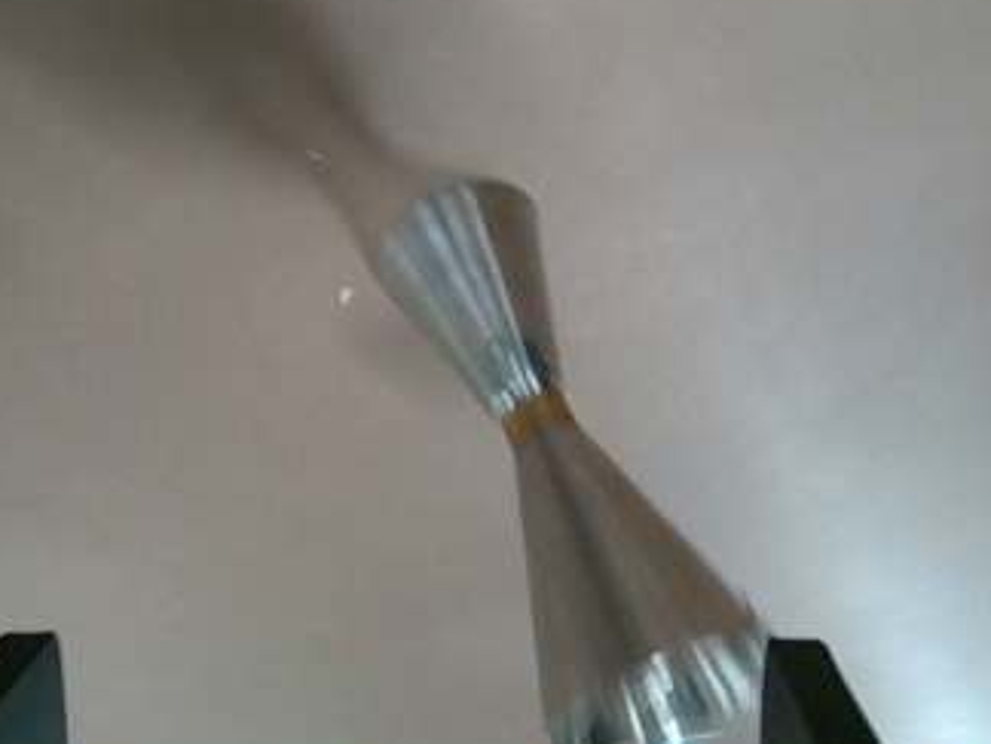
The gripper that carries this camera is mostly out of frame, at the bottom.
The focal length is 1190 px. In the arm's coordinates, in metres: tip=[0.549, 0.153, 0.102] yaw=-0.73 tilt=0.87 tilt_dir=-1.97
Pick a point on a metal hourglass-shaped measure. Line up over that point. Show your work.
Metal hourglass-shaped measure: at (539, 448)
Going straight down, the gripper lands at: (222, 167)
Offset right in the picture ≈ 0.042 m
Offset up in the picture ≈ -0.036 m
Picture right, in the arm's axes = (cos(yaw), sin(yaw)) = (cos(-0.73), sin(-0.73)) = (0.745, -0.667)
Picture up, in the arm's axes = (-sin(yaw), cos(yaw)) = (0.667, 0.745)
Move = offset right × picture right + offset up × picture up = 0.042 × (0.745, -0.667) + (-0.036) × (0.667, 0.745) = (0.007, -0.055) m
New position = tip + move = (0.549, 0.153) + (0.007, -0.055) = (0.556, 0.098) m
Distance to move = √(0.007² + (-0.055)²) = 0.055 m
Lined up before the move (within 0.02 m)? 0.055 ≥ 0.02, so no
